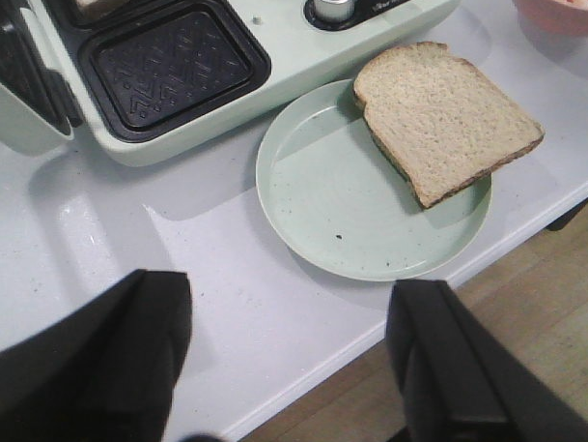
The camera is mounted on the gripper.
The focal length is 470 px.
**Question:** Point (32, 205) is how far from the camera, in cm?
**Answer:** 39.4

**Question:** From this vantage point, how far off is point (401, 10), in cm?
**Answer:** 39.7

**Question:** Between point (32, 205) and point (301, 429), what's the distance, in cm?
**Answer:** 80.8

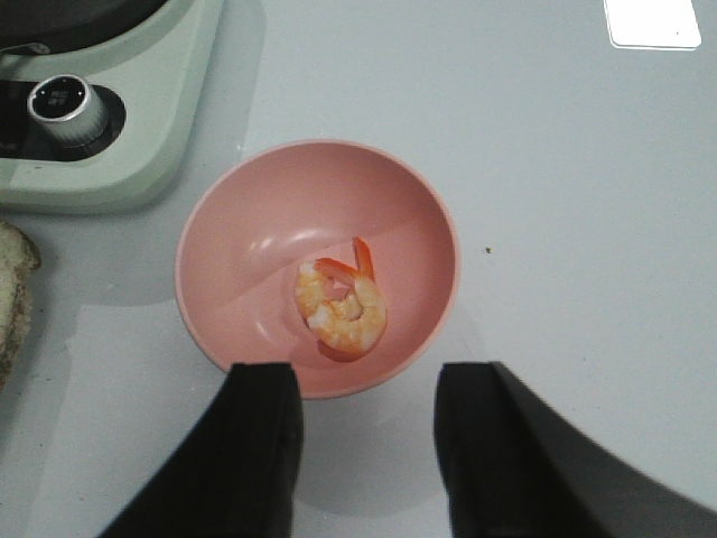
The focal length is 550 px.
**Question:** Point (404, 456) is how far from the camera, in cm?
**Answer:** 27.9

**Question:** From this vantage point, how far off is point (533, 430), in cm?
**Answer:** 8.1

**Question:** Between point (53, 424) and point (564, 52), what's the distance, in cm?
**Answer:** 39.8

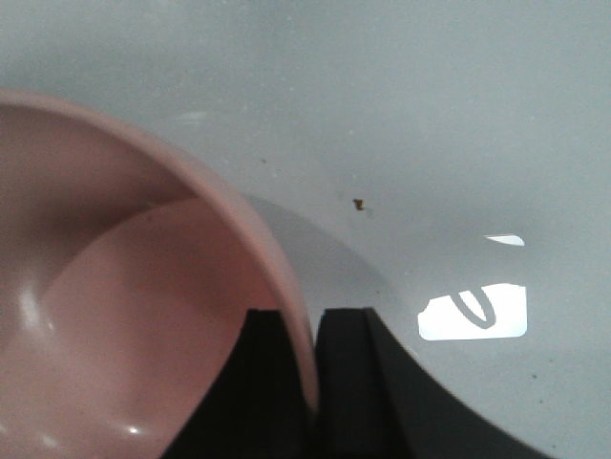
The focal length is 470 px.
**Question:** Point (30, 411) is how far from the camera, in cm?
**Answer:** 14.9

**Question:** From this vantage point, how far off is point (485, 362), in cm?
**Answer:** 15.9

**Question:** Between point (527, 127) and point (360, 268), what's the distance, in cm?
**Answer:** 6.8

